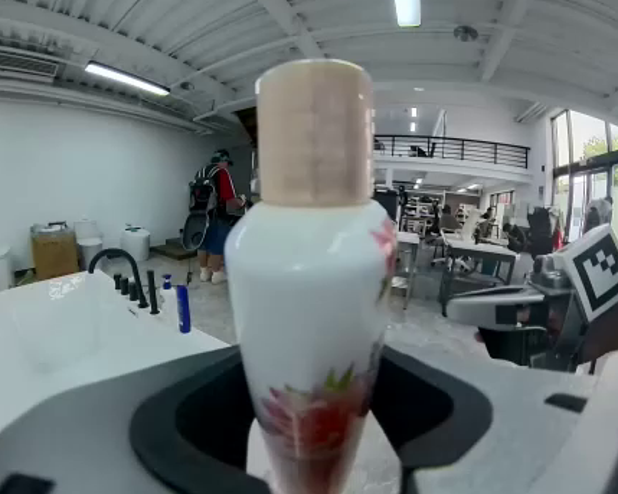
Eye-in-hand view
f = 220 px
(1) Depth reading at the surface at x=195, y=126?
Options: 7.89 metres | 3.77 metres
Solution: 3.77 metres
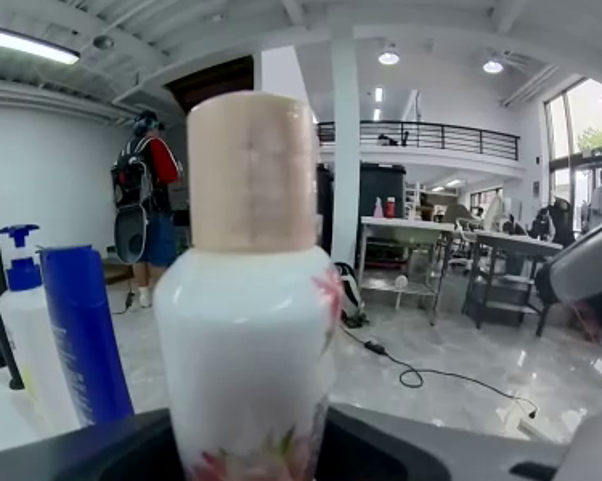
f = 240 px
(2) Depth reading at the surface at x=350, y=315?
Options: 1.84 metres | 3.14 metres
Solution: 1.84 metres
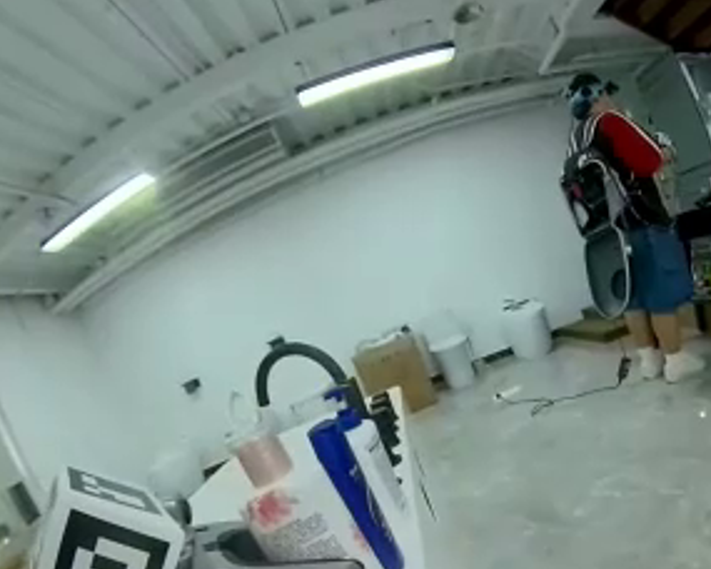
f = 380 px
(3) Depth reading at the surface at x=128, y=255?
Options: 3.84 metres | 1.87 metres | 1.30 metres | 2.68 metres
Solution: 3.84 metres
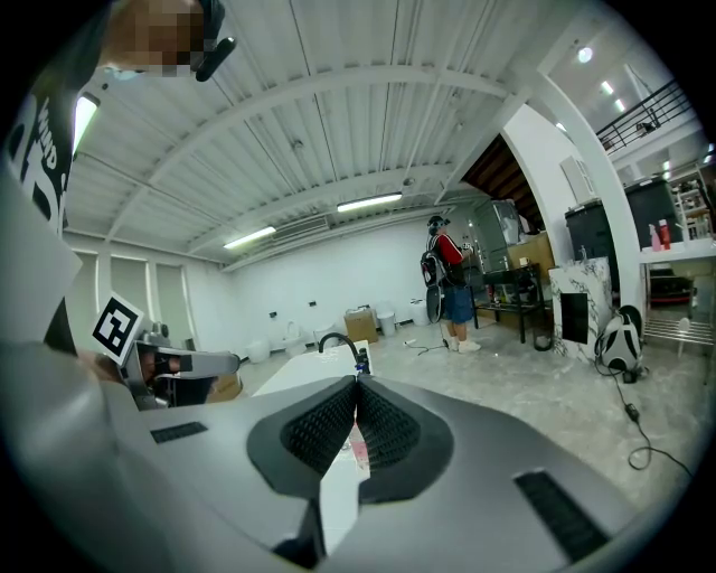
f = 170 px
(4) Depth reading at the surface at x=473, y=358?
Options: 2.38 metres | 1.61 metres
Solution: 1.61 metres
